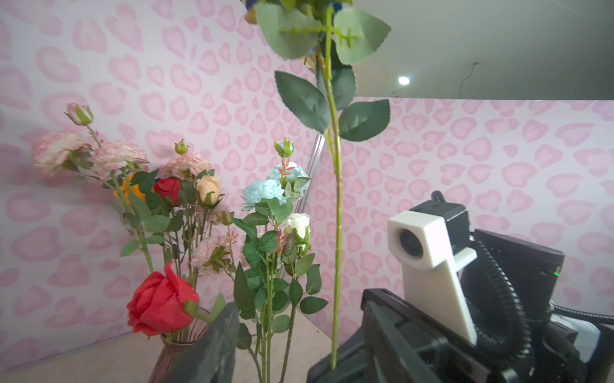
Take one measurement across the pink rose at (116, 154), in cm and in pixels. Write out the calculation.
True span ≈ 4.1 cm
Edges: (112, 142), (121, 167)
Apparent span = sqrt((121 - 112)^2 + (167 - 142)^2) = 27 px
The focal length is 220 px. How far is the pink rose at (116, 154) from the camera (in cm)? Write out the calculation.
Distance = focal length * true span / apparent span = 220 * 4.1 / 27 = 33.4 cm
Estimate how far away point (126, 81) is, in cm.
48.9
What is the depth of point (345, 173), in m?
0.94
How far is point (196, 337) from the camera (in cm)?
41.5
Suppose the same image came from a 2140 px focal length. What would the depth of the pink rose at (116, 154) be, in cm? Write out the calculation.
Distance = focal length * true span / apparent span = 2140 * 4.1 / 27 = 325.0 cm
